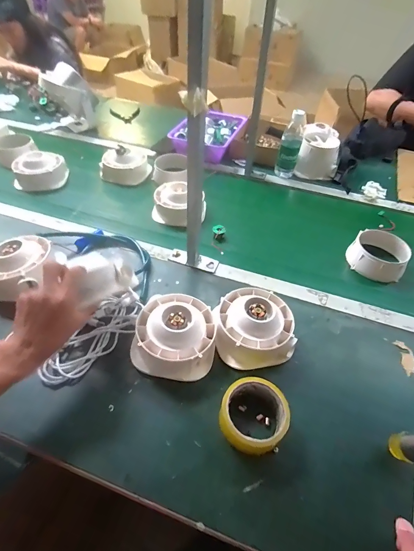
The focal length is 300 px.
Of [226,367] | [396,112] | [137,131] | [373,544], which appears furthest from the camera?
[137,131]

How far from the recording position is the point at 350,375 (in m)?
0.498

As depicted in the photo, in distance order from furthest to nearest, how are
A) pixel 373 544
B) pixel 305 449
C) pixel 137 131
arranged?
pixel 137 131
pixel 305 449
pixel 373 544

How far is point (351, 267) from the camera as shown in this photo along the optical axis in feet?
2.226

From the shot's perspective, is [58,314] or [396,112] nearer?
[58,314]

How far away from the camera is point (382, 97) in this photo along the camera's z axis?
1.098 meters

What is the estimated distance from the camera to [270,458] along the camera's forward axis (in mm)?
407

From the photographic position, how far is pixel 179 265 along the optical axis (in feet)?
2.137

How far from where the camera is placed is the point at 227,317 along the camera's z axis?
507 millimetres

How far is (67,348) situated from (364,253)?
625mm

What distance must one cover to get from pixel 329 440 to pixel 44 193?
888mm

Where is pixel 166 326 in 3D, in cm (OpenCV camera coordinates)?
(-6.3, 8.0, 46.9)

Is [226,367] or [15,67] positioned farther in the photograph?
[15,67]

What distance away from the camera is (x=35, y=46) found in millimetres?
1504

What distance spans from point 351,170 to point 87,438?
3.251 feet

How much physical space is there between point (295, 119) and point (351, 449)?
30.65 inches

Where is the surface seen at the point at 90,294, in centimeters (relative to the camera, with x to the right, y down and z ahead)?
(-16.8, 2.7, 43.0)

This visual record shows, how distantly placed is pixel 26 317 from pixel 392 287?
0.717 m

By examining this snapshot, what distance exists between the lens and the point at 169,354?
0.453 meters

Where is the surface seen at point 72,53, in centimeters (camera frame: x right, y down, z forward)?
(-70.6, -116.4, 157.7)

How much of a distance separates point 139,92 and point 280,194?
5.739ft

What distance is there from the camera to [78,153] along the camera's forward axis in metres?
0.978

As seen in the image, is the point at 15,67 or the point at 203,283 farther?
the point at 15,67
